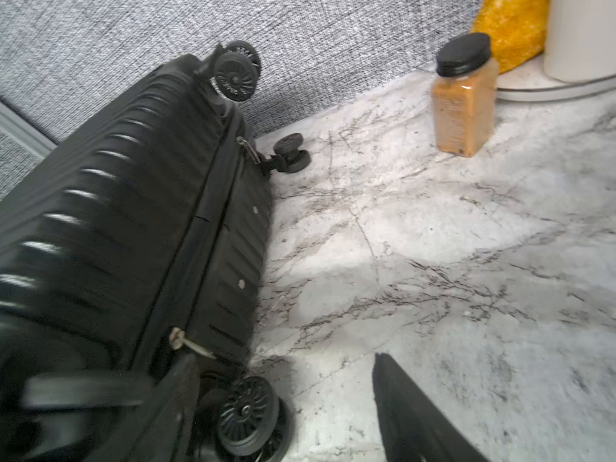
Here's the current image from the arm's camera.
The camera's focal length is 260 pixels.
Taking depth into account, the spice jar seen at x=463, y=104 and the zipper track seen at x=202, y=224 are 10.7 inches apart.
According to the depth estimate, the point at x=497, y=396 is 7.6 inches from the camera.
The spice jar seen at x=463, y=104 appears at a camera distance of 10.2 inches.
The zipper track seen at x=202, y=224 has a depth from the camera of 9.3 inches.
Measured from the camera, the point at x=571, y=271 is 8.4 inches away.
